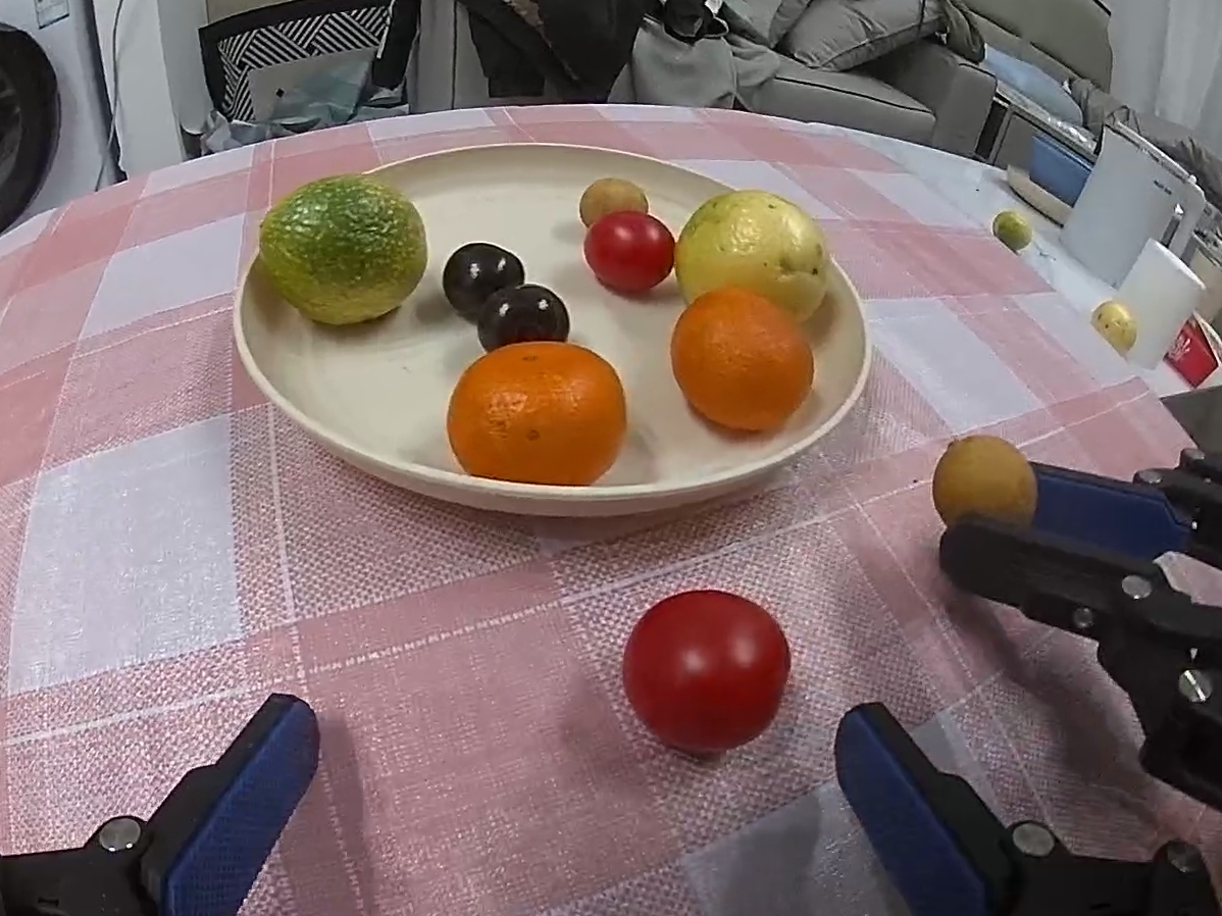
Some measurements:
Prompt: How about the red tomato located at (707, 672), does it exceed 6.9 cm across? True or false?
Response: False.

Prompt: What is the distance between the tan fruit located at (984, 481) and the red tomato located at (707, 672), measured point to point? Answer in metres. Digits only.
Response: 0.078

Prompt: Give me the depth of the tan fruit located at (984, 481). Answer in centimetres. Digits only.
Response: 11.7

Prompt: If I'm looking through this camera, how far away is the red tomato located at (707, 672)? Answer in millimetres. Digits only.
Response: 101

